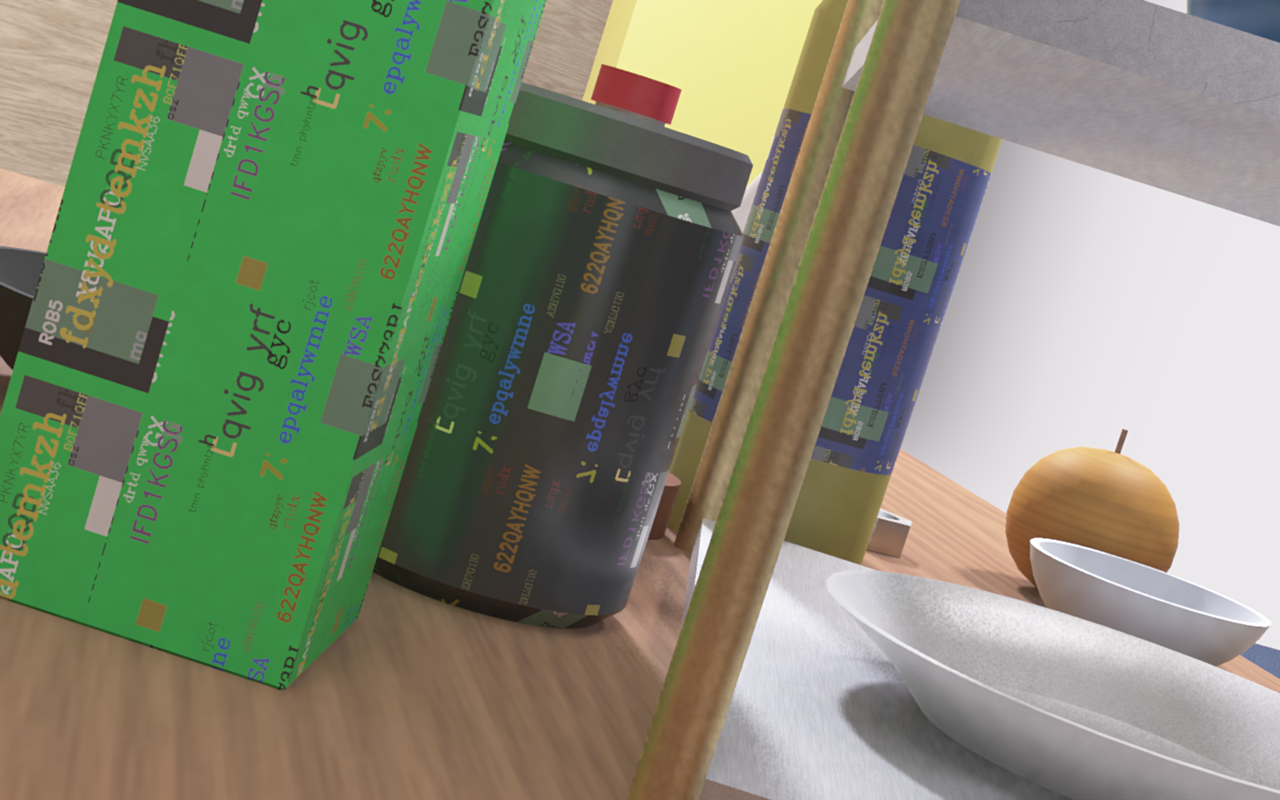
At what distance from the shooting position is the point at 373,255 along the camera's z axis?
0.40 metres

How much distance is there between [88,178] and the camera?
0.40 metres

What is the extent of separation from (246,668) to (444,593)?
11.4cm

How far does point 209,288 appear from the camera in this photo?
1.321ft

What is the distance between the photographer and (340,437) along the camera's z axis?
0.40m

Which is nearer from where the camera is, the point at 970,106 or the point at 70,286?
the point at 70,286

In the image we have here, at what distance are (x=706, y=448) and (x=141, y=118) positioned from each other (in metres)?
0.33

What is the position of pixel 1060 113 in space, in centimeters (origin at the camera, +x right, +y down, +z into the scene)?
(10.3, -7.0, 51.6)

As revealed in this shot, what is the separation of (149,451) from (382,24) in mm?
93

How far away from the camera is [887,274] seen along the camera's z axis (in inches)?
27.84

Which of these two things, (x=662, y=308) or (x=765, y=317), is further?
(x=765, y=317)

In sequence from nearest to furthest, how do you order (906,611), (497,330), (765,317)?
(497,330)
(906,611)
(765,317)

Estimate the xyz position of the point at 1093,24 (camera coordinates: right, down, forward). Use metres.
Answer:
(0.081, -0.067, 0.378)

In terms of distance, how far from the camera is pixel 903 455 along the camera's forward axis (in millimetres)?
1237

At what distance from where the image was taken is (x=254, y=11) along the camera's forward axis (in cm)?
39.7

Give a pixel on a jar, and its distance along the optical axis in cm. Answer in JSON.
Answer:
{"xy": [566, 365], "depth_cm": 51.0}

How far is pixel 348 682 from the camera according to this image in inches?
16.91

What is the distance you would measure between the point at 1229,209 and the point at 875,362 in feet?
0.41
